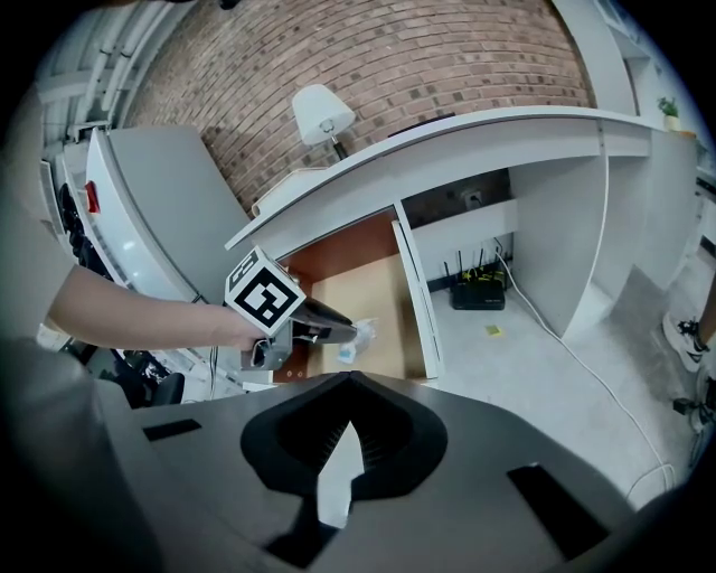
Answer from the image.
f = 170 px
Operator: Between point (457, 375) and point (351, 171), which is further from where the shot was taken?
Robot: point (457, 375)
Operator: How far back from the wrapper seen at (352, 346) is point (217, 213) along the optical axis? No need to be exact.
Robot: approximately 0.35 m
Operator: When you look at this picture and think about how far things are from the camera, which would you say is nearer, point (503, 358) or point (335, 257)?
Robot: point (335, 257)
Operator: Point (375, 195) closer than point (280, 353)?
Robot: no
